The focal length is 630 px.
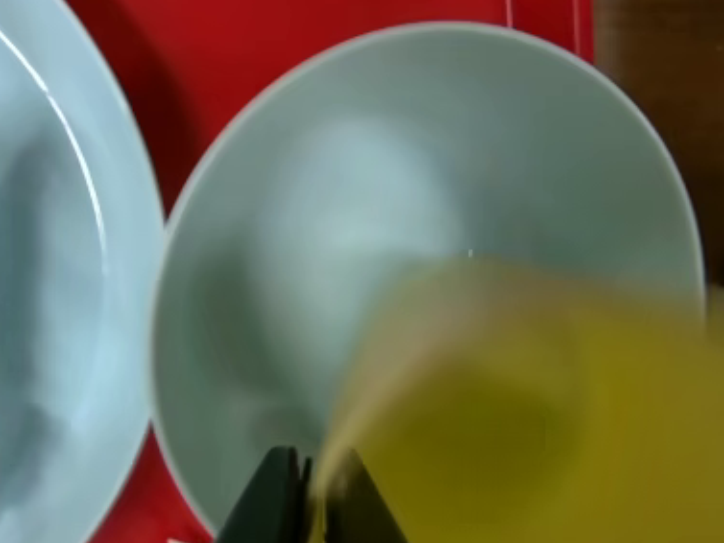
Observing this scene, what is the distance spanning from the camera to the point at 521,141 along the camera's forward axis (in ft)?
0.478

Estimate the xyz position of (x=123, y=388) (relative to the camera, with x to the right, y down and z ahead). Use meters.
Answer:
(-0.054, 0.027, 0.138)

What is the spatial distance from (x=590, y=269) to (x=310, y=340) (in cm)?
7.1

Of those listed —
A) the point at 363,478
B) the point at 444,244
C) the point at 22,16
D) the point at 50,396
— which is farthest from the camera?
the point at 444,244

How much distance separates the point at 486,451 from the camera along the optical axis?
0.138 metres

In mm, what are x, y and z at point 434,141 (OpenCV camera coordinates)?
(17, -31, 150)

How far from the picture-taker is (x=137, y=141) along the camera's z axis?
12.6 centimetres

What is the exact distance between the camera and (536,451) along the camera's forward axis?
0.458 feet

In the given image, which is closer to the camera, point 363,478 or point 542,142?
point 363,478

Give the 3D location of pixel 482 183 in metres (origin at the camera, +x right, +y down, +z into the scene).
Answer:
(0.029, -0.022, 0.155)

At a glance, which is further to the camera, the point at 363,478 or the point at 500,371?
the point at 500,371

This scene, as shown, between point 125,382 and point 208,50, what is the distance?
0.081 metres

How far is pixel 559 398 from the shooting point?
0.469ft

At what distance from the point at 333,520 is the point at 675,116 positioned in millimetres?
178

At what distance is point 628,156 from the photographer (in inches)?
5.45

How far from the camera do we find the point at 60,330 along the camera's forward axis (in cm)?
14.2

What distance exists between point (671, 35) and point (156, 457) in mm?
191

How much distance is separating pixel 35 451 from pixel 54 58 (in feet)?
0.295

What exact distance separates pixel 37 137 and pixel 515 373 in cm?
12.0

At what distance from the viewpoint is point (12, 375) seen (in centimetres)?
14.1

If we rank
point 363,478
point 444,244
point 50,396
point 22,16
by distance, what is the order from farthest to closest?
1. point 444,244
2. point 50,396
3. point 22,16
4. point 363,478

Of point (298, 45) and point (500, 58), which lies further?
point (298, 45)

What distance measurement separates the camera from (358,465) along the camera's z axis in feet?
0.277
